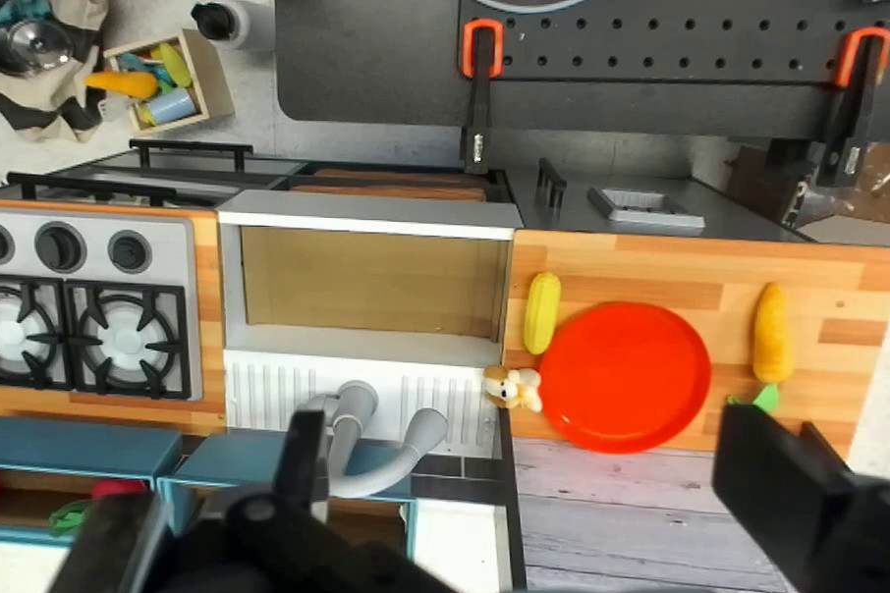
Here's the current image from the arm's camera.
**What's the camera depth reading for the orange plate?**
roughly 789 mm

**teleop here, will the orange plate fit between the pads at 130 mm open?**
no

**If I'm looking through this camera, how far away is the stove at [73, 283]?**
roughly 854 mm

